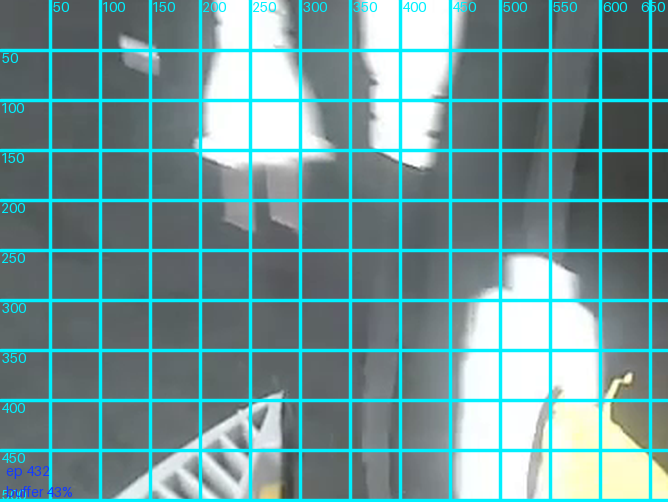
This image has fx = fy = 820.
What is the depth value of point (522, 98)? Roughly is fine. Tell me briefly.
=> 185 mm or so.
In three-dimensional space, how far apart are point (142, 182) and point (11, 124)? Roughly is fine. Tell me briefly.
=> I get 37 mm.
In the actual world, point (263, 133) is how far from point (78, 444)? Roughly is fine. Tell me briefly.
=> approx 93 mm
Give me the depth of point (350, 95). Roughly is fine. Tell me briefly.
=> Estimated at 194 mm.
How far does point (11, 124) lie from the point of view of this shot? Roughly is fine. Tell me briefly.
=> That's 212 mm.
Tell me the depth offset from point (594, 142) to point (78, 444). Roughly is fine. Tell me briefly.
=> 31 mm farther.
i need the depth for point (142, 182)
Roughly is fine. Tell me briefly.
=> Maybe 206 mm.
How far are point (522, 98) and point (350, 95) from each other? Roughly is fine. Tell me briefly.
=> About 39 mm apart.
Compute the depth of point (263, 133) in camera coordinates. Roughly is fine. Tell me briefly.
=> Around 199 mm.
